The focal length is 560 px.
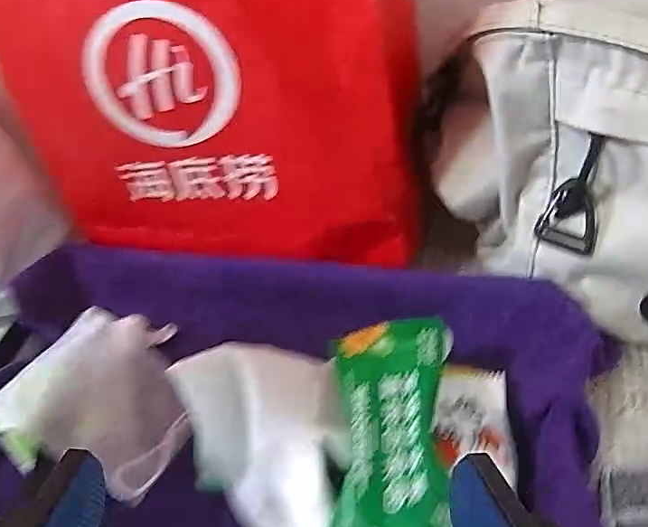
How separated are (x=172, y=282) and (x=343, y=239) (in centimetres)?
11.4

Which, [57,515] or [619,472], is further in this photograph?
[619,472]

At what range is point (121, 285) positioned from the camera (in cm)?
35.4

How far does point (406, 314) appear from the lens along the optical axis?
0.307m

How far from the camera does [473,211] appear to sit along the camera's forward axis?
1.005 ft

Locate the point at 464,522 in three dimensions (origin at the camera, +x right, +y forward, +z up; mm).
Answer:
(29, 100, -51)

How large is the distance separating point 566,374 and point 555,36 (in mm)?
158

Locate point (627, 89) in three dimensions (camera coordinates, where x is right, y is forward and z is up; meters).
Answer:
(0.143, 0.225, 0.084)

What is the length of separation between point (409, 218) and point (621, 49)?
0.154 meters

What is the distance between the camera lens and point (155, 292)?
349 mm

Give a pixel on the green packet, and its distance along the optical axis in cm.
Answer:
(389, 458), 20.6 cm

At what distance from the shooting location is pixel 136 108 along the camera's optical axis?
0.925 ft

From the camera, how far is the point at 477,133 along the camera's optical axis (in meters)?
0.297

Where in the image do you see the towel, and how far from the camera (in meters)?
(285, 296), 0.327 meters

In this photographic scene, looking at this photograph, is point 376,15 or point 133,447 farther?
point 133,447

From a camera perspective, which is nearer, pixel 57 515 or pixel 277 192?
pixel 57 515

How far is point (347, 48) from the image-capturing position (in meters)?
0.241

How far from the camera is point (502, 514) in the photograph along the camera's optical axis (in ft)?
0.282

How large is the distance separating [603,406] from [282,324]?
0.191 meters
